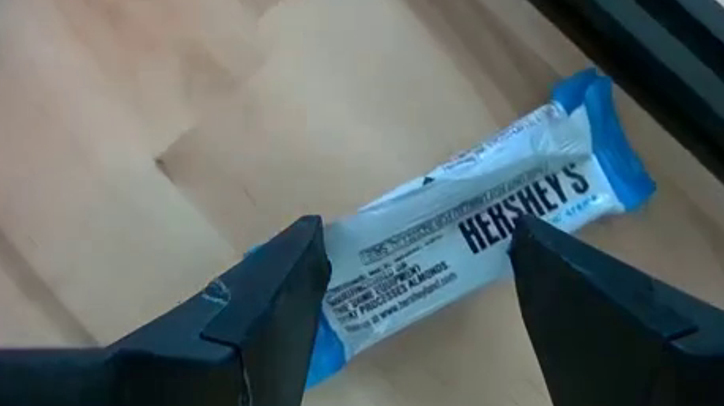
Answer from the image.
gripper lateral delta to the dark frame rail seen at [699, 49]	Right 6 cm.
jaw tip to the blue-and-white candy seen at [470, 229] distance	1 cm.
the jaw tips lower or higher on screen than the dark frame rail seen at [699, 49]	Lower.
